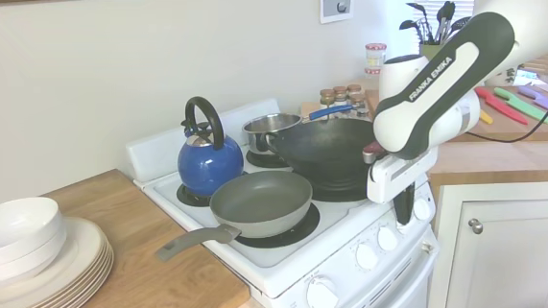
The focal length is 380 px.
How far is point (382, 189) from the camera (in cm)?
67.8
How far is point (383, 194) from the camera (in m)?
0.68
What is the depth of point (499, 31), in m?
0.41
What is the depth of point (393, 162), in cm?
68.5
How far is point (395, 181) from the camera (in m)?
0.70
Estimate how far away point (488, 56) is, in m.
0.43
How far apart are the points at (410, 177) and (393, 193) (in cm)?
5.5
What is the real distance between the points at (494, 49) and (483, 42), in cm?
1.5
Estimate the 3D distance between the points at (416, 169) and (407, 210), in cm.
9.1
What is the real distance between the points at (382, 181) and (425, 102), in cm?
21.2
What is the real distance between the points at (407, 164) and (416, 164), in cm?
3.2
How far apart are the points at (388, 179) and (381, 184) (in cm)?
1.8
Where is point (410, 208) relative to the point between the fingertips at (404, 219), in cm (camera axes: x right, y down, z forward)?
0.6, -2.6, -1.7
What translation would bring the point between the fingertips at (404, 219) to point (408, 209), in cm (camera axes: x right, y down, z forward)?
0.1, -2.5, -2.1
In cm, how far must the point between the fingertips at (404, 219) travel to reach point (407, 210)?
3.3
